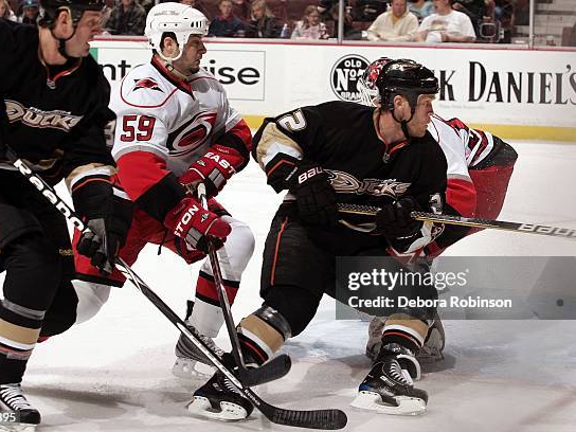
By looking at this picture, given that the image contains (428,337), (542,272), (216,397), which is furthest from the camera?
(542,272)

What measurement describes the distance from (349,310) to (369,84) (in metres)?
1.12

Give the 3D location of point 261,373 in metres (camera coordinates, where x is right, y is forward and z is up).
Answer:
(-0.06, 5.41, -0.37)

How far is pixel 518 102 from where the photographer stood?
53.7 feet

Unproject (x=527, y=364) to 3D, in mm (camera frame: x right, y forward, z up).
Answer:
(671, 6499, -416)

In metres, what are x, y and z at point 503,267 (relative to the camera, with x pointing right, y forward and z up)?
(0.76, 8.18, -0.18)

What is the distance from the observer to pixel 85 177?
552 cm

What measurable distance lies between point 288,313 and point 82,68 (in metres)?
0.83

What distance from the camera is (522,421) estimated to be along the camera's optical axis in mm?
5417

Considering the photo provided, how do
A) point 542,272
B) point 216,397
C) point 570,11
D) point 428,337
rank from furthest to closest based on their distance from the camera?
1. point 570,11
2. point 542,272
3. point 428,337
4. point 216,397

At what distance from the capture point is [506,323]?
24.5 feet

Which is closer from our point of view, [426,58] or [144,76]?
[144,76]

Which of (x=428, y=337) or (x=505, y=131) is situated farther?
(x=505, y=131)

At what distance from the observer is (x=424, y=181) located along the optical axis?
6.18 meters

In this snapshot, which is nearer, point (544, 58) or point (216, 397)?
point (216, 397)

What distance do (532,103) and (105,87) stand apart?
11.0 m

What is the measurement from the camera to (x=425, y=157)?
6142 mm

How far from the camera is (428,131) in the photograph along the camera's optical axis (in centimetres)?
644

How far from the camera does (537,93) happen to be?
644 inches

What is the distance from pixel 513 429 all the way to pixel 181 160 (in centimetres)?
165

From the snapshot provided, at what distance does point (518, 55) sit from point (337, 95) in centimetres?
141

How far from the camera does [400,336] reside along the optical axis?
19.5ft

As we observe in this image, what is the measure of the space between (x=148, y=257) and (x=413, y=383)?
3.25 meters
